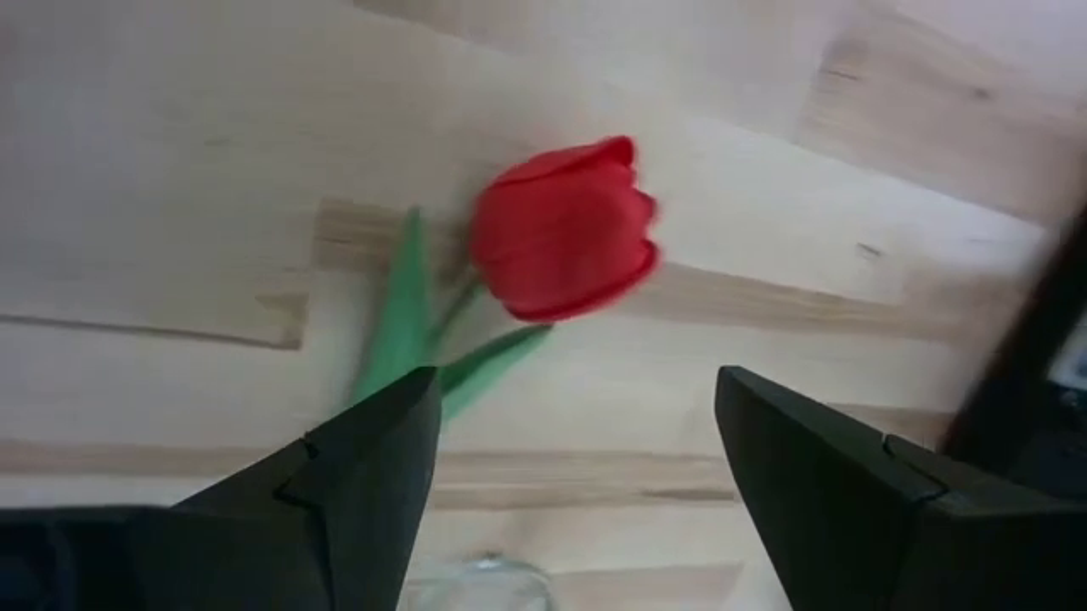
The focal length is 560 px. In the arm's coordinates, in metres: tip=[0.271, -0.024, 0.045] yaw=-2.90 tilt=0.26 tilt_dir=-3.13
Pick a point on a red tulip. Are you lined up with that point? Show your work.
Red tulip: at (566, 229)
Where the gripper would land: (552, 329)
Gap right in the picture ≈ 0.003 m
Gap up in the picture ≈ 0.025 m
Picture right, in the arm's axes = (cos(yaw), sin(yaw)) = (cos(-2.90), sin(-2.90)) = (-0.971, -0.239)
Picture up, in the arm's axes = (-sin(yaw), cos(yaw)) = (0.239, -0.971)
Move = gap right × picture right + gap up × picture up = 0.003 × (-0.971, -0.239) + 0.025 × (0.239, -0.971) = (0.003, -0.025) m
Target = tip + move = (0.271, -0.024) + (0.003, -0.025) = (0.274, -0.049) m
Distance to move = √(0.003² + (-0.025)²) = 0.025 m
Lined up (within 0.02 m)? 0.025 ≥ 0.02, so no
